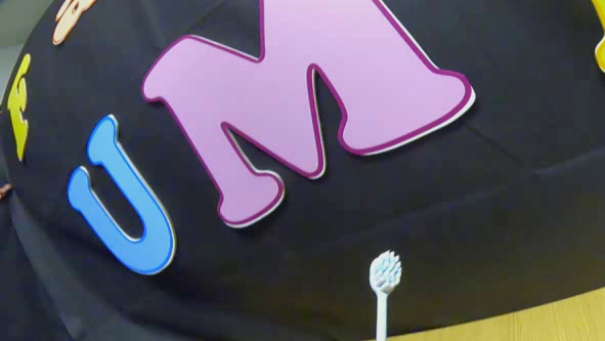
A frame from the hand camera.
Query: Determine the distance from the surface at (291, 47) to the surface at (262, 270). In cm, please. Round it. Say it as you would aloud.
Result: Thirty-six centimetres
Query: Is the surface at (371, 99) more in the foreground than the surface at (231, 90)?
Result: Yes
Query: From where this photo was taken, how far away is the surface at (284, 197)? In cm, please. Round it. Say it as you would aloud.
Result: Forty-one centimetres
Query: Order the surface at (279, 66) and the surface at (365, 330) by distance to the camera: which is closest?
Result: The surface at (279, 66)
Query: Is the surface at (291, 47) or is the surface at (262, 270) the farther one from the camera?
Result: The surface at (262, 270)
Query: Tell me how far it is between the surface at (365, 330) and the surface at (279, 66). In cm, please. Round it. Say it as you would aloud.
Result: Forty-eight centimetres
